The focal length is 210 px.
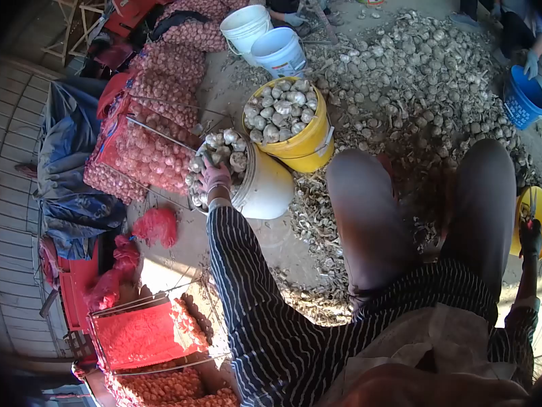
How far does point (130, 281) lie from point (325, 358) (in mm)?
1923

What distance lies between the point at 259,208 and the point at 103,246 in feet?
7.622

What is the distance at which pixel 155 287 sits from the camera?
1.378 m

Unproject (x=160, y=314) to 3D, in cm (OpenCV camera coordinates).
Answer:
(-67.7, 67.1, 99.8)

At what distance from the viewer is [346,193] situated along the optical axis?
0.384 metres

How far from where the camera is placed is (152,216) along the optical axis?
1362 mm

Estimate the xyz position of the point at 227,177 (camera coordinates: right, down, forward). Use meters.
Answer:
(-0.121, -0.072, 0.566)

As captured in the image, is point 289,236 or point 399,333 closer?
point 399,333

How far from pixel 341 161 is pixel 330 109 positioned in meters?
0.654

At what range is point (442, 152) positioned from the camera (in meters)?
0.588

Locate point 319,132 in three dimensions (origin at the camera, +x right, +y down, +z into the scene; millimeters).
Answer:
(156, -230, 636)

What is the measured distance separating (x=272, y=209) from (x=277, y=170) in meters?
0.165

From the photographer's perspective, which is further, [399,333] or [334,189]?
[334,189]

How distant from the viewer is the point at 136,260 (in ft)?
4.978

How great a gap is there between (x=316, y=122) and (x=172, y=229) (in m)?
1.142

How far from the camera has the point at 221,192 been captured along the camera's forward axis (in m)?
0.525

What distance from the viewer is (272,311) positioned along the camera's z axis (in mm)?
280

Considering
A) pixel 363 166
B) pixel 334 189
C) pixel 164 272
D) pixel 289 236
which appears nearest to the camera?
pixel 363 166

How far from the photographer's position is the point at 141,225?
139.8cm

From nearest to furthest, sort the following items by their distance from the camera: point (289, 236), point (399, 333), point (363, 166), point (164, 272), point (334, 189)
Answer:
1. point (399, 333)
2. point (363, 166)
3. point (334, 189)
4. point (289, 236)
5. point (164, 272)

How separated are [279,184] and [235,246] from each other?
44.1 centimetres

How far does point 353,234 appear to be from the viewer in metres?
0.400

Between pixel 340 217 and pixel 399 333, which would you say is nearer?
pixel 399 333
